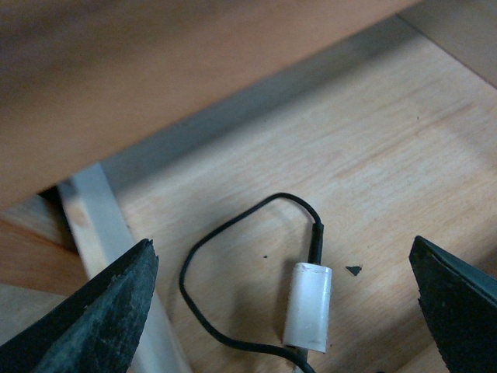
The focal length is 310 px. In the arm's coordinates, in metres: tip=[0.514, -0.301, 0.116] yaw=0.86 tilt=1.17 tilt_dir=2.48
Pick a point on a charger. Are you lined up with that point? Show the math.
Charger: at (307, 305)
Spot straight below the gripper: (279, 337)
Error right in the picture ≈ 0.017 m
Error up in the picture ≈ 0.011 m
Picture right, in the arm's axes = (cos(yaw), sin(yaw)) = (cos(0.86), sin(0.86)) = (0.652, 0.758)
Picture up, in the arm's axes = (-sin(yaw), cos(yaw)) = (-0.758, 0.652)
Move = error right × picture right + error up × picture up = 0.017 × (0.652, 0.758) + 0.011 × (-0.758, 0.652) = (0.003, 0.020) m
Goal = tip + move = (0.514, -0.301) + (0.003, 0.020) = (0.517, -0.281) m
Length of the move = √(0.003² + 0.020²) = 0.02022 m
Lined up (within 0.02 m)? 0.02022 ≥ 0.02, so no
